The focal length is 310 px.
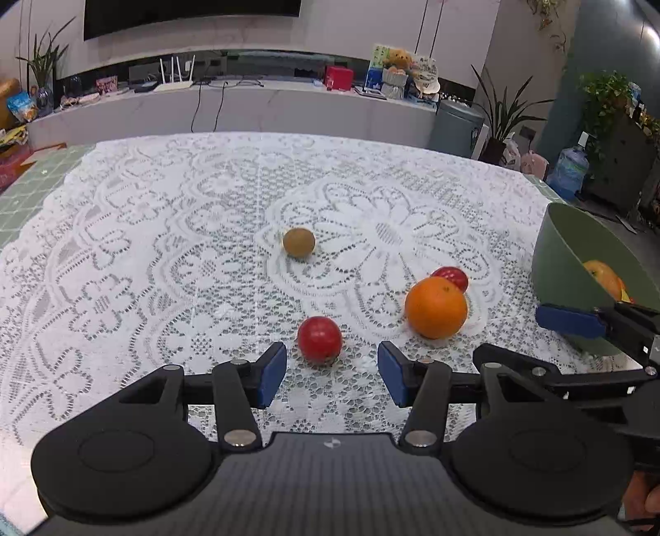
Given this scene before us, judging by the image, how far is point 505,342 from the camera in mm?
233

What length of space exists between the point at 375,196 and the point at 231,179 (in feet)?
0.591

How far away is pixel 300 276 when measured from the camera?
0.254 metres

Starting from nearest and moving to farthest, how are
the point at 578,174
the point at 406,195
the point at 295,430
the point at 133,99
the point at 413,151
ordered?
the point at 295,430 → the point at 406,195 → the point at 413,151 → the point at 133,99 → the point at 578,174

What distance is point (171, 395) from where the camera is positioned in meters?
0.074

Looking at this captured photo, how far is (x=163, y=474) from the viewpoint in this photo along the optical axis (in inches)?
1.74

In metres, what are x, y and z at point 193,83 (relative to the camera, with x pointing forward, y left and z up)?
(1.245, 0.711, 0.987)

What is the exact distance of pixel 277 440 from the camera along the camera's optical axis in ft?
0.195

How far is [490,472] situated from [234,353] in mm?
177

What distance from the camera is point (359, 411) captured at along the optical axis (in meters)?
0.178

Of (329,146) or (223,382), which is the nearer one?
(223,382)

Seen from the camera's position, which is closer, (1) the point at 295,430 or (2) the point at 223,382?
(2) the point at 223,382

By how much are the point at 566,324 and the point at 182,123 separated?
165.3 centimetres

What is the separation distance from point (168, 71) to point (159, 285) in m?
1.671

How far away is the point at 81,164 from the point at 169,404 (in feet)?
1.699

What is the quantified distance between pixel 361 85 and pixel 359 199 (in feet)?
5.142

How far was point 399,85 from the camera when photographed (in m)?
1.467

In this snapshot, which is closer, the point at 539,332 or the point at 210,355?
the point at 210,355

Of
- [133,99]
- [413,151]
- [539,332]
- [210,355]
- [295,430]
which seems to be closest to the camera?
[295,430]

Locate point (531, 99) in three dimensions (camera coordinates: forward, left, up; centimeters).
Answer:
(164.4, -149.0, 130.4)

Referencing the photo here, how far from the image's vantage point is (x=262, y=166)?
39.2cm

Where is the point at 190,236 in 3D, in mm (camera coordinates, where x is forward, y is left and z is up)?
(267, 132, 37)

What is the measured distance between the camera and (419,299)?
0.212 metres
